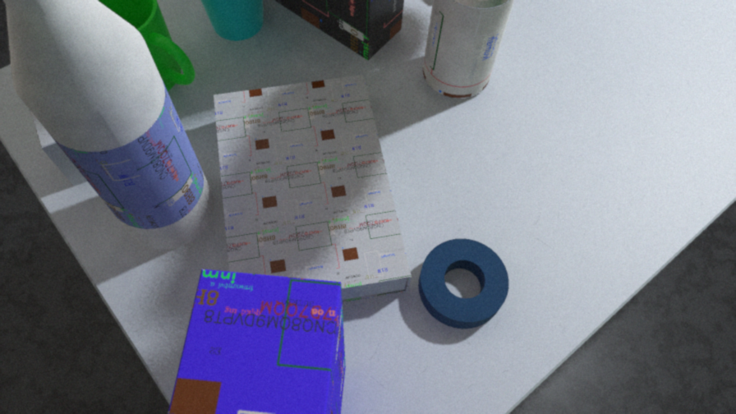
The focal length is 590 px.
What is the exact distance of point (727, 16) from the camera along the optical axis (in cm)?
62.5

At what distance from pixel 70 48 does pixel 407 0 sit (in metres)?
0.401

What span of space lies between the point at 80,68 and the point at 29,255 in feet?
4.221

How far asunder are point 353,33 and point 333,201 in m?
0.188

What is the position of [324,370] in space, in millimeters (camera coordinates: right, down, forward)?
(-19, 73, 262)

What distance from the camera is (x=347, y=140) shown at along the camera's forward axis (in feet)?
1.651

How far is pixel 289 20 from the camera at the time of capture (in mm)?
610

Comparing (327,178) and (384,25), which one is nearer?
(327,178)

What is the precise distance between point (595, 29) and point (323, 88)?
0.983ft

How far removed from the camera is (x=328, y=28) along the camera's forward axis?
23.29 inches

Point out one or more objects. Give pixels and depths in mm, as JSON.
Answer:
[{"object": "book", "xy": [309, 187], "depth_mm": 482}]

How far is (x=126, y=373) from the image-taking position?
128.5 cm

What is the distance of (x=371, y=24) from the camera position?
0.546 meters

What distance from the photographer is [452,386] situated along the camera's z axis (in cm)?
44.5

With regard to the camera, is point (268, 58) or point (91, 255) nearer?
point (91, 255)

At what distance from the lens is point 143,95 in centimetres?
34.6

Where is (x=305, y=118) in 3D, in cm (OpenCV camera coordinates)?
(-5.4, -7.7, 51.3)

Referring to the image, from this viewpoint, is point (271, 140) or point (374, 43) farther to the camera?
point (374, 43)
